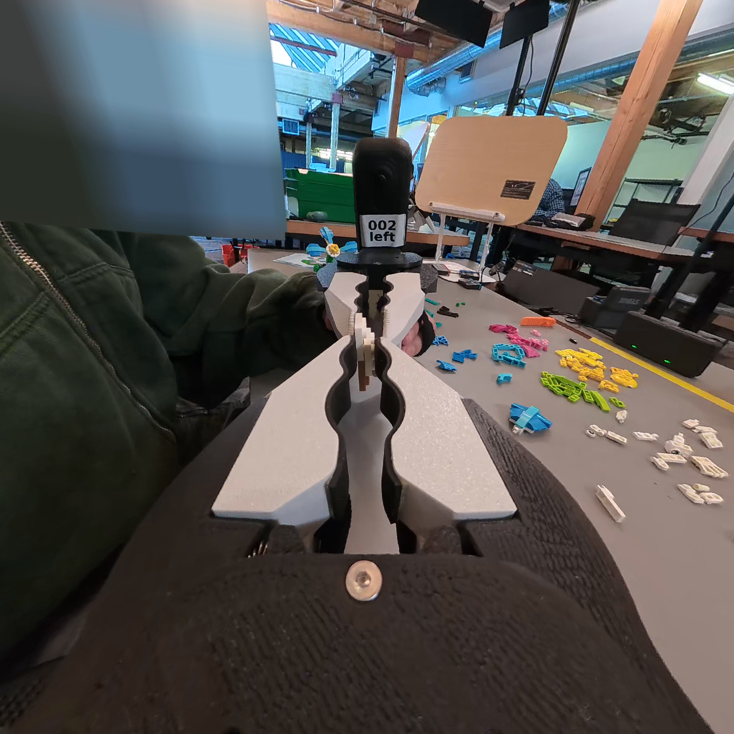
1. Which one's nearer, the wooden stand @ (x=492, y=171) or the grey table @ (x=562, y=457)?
the grey table
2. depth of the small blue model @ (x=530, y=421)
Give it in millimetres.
308 millimetres
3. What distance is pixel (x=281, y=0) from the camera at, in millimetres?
4495 millimetres
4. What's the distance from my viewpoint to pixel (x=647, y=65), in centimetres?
215.6 centimetres
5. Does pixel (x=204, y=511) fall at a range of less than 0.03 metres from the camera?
no
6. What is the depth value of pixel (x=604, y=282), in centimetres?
218.8 centimetres
